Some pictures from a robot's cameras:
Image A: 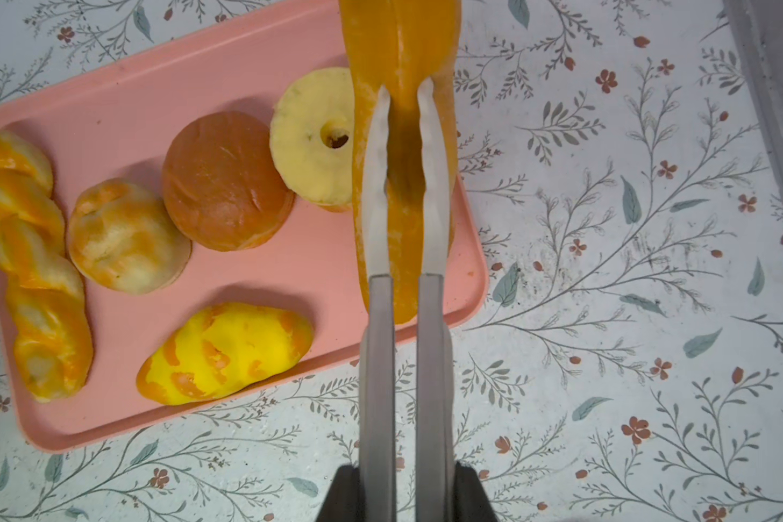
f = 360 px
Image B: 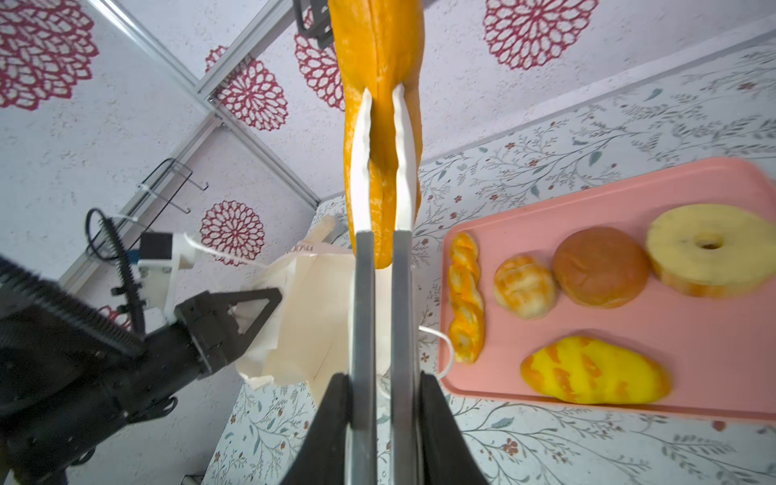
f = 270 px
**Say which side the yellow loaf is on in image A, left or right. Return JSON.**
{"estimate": "left"}

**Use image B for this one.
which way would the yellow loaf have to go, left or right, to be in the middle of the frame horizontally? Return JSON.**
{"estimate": "left"}

